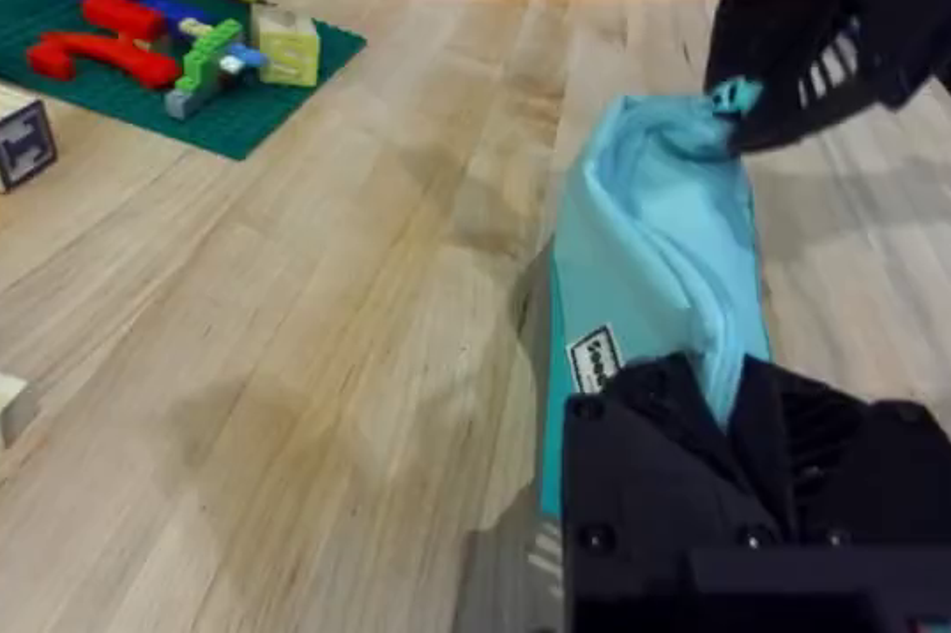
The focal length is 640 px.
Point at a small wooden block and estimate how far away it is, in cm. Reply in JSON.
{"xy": [23, 138], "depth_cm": 25.2}
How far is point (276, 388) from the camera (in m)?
0.229
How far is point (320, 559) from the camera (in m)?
0.194
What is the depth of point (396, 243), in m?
0.300
